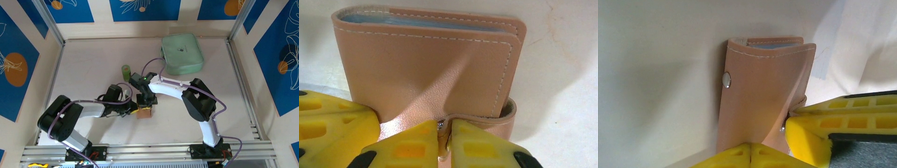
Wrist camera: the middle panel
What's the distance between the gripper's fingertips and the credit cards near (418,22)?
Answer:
5.2 cm.
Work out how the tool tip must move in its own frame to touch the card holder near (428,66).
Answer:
Left 0.7 cm / up 3.5 cm / forward 0.0 cm.
